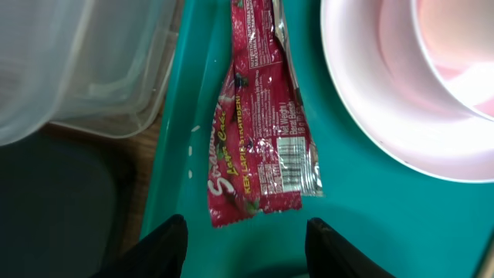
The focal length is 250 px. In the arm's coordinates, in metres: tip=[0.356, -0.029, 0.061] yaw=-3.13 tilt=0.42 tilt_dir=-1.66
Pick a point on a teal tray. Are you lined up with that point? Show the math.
Teal tray: pixel (415, 218)
Going straight down, the gripper lands at: (242, 195)
Error right in the image ≈ 0.118 m
Error up in the image ≈ -0.021 m
Image right, in the arm's axes = (cos(yaw), sin(yaw)) = (cos(-3.13), sin(-3.13)) = (-1.000, -0.012)
Image up, in the arm's axes = (-sin(yaw), cos(yaw)) = (0.012, -1.000)
Move = error right × image right + error up × image up = 0.118 × (-1.000, -0.012) + (-0.021) × (0.012, -1.000) = (-0.118, 0.020) m
Target = tip + move = (0.356, -0.029) + (-0.118, 0.020) = (0.238, -0.009) m
Length of the move = √((-0.118)² + 0.020²) = 0.120 m
Lined up (within 0.02 m)? 0.120 ≥ 0.02, so no
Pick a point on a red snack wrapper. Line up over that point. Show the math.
Red snack wrapper: pixel (263, 158)
Going straight down, the gripper lands at: (242, 195)
Error right in the image ≈ 0.013 m
Error up in the image ≈ 0.021 m
Image right, in the arm's axes = (cos(yaw), sin(yaw)) = (cos(-3.13), sin(-3.13)) = (-1.000, -0.012)
Image up, in the arm's axes = (-sin(yaw), cos(yaw)) = (0.012, -1.000)
Move = error right × image right + error up × image up = 0.013 × (-1.000, -0.012) + 0.021 × (0.012, -1.000) = (-0.013, -0.021) m
Target = tip + move = (0.356, -0.029) + (-0.013, -0.021) = (0.343, -0.050) m
Length of the move = √((-0.013)² + (-0.021)²) = 0.025 m
Already lined up (within 0.02 m)? 0.025 ≥ 0.02, so no
